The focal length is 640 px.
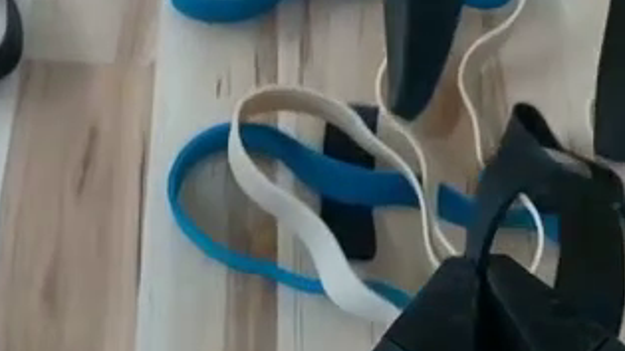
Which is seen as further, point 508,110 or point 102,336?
point 508,110

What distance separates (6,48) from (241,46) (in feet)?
0.255

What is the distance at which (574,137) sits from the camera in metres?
0.260

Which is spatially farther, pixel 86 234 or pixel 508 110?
pixel 508 110

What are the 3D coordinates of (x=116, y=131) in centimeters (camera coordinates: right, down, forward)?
(-6.6, -1.5, 23.7)

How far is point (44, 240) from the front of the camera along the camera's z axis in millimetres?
221

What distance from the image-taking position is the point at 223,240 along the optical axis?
0.227m

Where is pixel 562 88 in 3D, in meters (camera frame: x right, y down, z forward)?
(0.109, -0.038, 0.268)

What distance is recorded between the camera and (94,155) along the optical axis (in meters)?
0.233

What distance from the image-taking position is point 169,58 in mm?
250

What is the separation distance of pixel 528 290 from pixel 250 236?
152 mm

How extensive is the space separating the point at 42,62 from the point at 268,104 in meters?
0.081

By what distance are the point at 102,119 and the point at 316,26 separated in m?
0.088

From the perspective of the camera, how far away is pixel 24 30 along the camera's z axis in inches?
9.71

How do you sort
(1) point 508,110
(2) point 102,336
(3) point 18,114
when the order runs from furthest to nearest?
(1) point 508,110
(3) point 18,114
(2) point 102,336

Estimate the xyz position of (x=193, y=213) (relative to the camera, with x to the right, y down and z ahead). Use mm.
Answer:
(-39, 13, 230)

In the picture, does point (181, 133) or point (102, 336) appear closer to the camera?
point (102, 336)

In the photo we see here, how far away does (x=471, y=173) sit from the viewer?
0.807 ft

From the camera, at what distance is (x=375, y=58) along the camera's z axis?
26.0 centimetres

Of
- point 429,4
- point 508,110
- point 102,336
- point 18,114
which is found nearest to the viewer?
point 429,4

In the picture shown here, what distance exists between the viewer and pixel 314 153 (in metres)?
0.227

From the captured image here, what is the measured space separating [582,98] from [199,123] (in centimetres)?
16.0

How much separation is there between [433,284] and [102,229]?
0.158 meters
